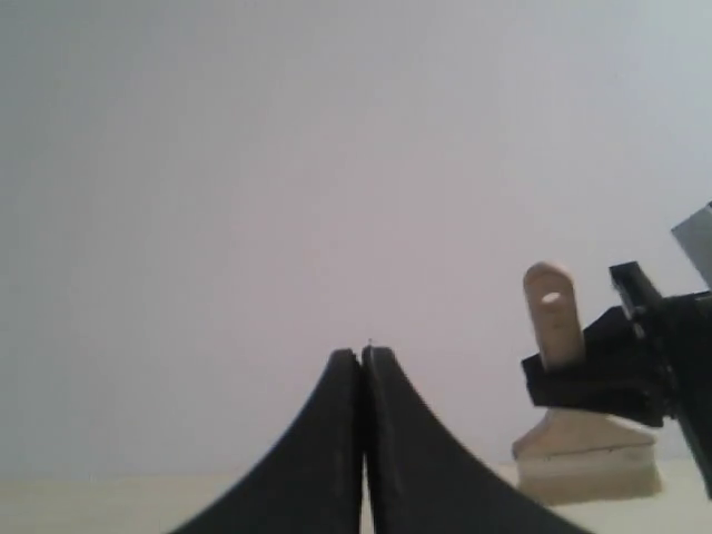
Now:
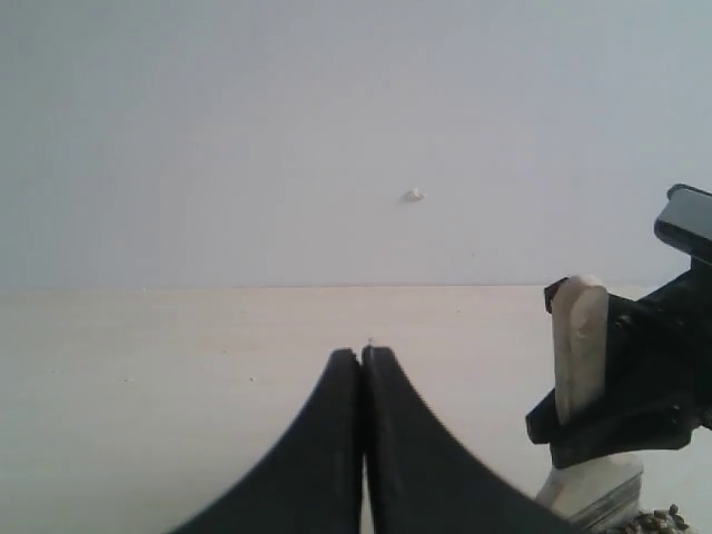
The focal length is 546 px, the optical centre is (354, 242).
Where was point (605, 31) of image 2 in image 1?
[537, 233]
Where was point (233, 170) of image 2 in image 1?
[192, 359]
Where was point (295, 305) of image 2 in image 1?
hidden
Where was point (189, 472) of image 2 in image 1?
out of view
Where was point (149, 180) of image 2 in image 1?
[105, 371]
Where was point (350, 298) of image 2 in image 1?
hidden
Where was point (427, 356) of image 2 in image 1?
out of view
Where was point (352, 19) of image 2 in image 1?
[312, 221]
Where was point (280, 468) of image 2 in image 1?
on the gripper
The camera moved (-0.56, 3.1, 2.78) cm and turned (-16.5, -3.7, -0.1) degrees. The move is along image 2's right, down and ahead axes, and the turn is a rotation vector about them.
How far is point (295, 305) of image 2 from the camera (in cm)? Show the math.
Same point in image 1: hidden, so can't triangulate
Depth ≈ 66.0 cm
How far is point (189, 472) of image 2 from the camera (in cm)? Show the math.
Same point in image 1: out of view, so can't triangulate
Depth ≈ 40.3 cm
